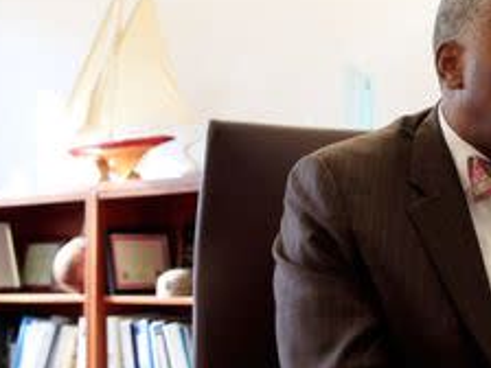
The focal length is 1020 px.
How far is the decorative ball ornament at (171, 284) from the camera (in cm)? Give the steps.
Edges: (155, 283), (192, 283)
Physical span ≈ 12.9 cm
Span in the image = 192 − 155 = 37 px
Distance = focal length × physical span / span in the image = 1020 × 12.9 / 37 = 355.6 cm
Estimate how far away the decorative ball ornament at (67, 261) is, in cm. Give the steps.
Edges: (76, 236), (72, 292)
Physical span ≈ 21.4 cm
Span in the image = √((76 − 72)² + (292 − 236)²) = 56 px
Distance = focal length × physical span / span in the image = 1020 × 21.4 / 56 = 389.8 cm
